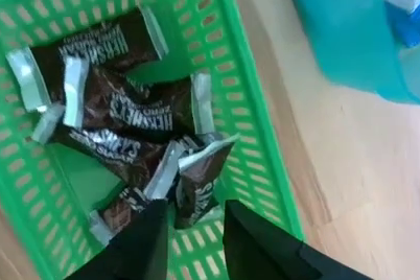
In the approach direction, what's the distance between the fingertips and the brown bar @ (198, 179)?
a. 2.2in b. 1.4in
a
